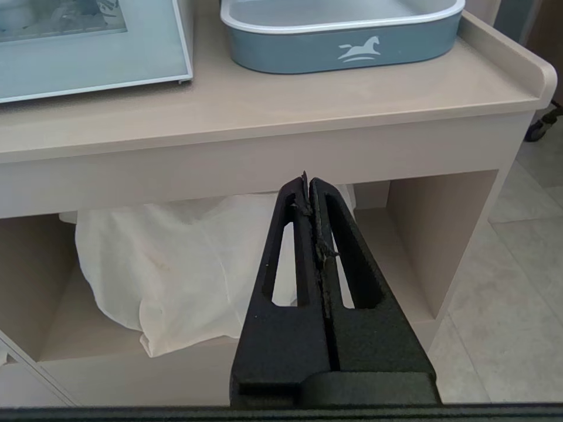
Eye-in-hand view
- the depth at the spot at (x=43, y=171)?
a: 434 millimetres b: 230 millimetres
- a
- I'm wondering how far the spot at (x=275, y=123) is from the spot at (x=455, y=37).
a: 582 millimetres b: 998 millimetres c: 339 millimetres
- c
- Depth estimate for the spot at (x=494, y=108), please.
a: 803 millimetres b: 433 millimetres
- b
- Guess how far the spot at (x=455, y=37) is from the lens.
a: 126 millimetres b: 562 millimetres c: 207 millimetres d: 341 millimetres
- b
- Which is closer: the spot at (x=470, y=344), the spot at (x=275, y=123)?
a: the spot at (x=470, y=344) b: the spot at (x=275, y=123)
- b
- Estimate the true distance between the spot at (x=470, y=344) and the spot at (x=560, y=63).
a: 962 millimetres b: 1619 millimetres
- b
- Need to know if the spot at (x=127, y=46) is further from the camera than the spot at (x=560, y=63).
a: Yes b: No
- b
